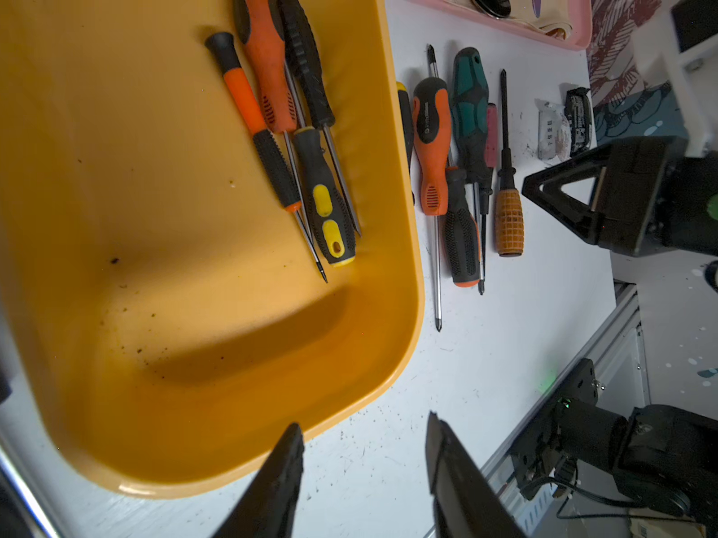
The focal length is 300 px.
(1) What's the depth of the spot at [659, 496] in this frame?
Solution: It's 27.0 cm away.
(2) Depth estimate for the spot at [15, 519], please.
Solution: It's roughly 13.0 cm from the lens.
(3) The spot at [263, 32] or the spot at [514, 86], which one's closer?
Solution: The spot at [263, 32] is in front.
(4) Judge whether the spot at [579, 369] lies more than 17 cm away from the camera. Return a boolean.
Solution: true
